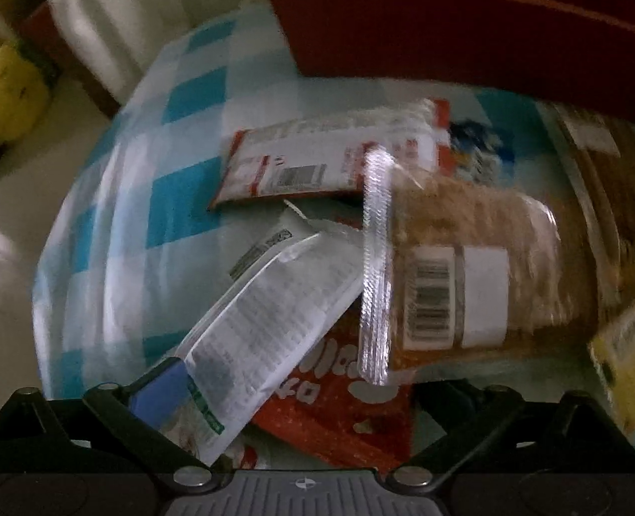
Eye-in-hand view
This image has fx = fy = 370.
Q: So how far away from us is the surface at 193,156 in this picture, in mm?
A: The depth is 245 millimetres.
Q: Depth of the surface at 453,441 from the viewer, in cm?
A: About 6.6 centimetres.
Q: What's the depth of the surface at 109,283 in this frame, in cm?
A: Estimated at 21.6 centimetres.
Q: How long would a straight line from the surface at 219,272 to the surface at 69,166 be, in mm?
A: I get 770 millimetres.
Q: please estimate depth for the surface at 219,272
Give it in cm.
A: The depth is 19.7 centimetres.
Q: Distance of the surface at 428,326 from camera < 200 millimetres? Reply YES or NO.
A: YES
